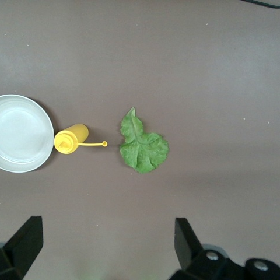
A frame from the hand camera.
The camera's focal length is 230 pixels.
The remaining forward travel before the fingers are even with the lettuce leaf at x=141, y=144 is 41.5 cm.
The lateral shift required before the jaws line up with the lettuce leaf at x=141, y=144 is 5.6 cm to the right.
